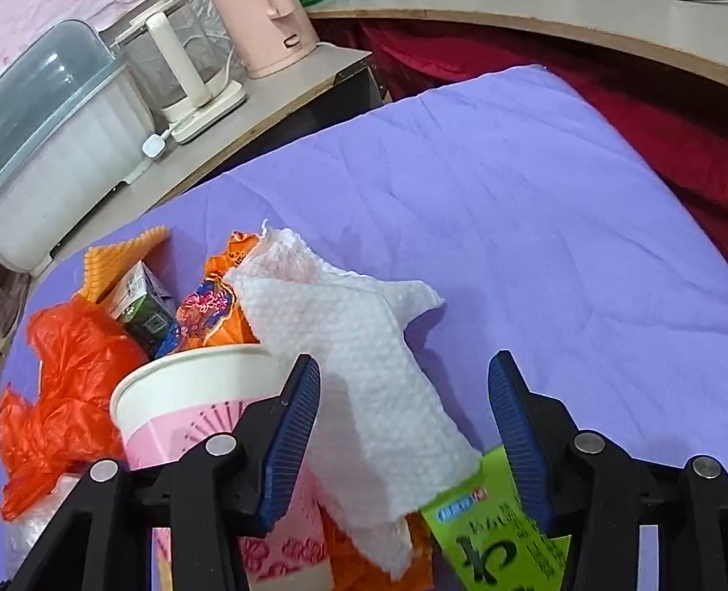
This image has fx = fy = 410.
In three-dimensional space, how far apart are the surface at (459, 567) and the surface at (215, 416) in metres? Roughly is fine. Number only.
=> 0.09
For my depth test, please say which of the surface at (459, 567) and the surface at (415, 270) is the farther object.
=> surface at (415, 270)
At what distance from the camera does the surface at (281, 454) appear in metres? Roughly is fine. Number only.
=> 0.09
